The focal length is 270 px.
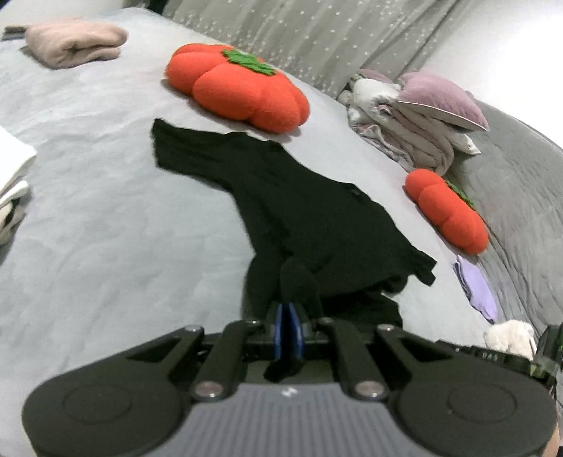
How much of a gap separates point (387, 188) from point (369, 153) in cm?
23.9

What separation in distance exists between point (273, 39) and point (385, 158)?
68.88 inches

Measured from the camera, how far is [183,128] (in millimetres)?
420

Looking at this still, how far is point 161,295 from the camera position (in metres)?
0.226

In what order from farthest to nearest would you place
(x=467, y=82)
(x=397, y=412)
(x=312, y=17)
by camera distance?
(x=312, y=17), (x=467, y=82), (x=397, y=412)

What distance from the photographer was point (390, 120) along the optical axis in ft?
3.495

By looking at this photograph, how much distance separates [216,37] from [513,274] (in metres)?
2.681

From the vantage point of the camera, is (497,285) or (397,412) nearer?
(397,412)

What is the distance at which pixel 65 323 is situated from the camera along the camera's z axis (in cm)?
15.8

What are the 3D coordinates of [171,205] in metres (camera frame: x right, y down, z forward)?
(-0.131, -0.028, 0.306)

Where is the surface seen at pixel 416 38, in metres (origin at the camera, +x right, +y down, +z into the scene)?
(1.268, -1.859, 1.907)

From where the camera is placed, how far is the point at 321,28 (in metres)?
1.947

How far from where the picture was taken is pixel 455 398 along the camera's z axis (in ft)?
0.147

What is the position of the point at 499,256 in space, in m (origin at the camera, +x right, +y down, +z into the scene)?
(0.835, 0.093, 0.797)

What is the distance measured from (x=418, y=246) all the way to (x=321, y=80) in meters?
2.197

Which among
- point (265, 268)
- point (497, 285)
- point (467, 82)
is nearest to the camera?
point (265, 268)

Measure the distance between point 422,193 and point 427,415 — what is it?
2.883 feet

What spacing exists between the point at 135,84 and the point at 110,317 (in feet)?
1.656

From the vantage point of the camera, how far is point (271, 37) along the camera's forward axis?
198.0 centimetres

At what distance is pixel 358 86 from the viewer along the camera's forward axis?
1.349 metres

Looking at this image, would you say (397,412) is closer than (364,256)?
Yes

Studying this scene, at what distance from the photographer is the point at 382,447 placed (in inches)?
1.42

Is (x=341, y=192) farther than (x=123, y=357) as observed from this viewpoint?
Yes
